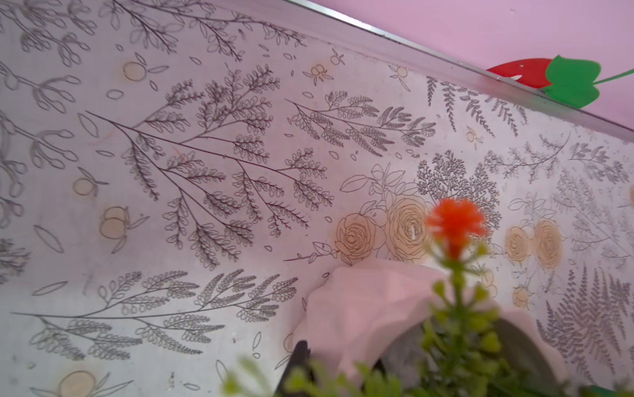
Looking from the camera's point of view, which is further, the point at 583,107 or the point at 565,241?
the point at 583,107

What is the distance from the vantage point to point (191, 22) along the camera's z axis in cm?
14.6

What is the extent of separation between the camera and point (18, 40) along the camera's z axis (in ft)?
0.410

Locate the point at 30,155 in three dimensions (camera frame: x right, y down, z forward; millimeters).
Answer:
(-116, -17, 122)

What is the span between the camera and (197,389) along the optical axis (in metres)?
0.131

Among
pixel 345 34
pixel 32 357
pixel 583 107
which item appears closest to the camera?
pixel 32 357

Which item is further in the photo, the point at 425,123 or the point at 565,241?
the point at 565,241

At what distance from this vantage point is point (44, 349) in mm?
118

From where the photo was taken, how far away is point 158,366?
0.420 ft

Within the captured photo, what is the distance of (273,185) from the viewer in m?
0.151

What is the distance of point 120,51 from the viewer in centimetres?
13.6

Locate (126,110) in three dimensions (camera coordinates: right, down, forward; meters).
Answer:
(-0.087, -0.038, 0.134)

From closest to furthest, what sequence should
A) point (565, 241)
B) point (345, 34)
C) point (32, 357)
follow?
point (32, 357) < point (345, 34) < point (565, 241)

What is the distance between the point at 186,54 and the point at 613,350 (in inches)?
15.78

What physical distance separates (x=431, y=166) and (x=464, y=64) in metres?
0.089

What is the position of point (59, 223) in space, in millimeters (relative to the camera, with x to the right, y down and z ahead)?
(-105, 9, 123)

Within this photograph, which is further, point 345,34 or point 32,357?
point 345,34

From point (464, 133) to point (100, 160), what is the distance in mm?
220

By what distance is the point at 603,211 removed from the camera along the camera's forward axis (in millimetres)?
249

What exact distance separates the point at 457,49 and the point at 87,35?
225 millimetres

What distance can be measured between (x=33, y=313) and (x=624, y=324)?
0.428 m

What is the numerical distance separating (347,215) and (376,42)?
111 mm

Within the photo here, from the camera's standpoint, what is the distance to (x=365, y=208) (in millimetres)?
166
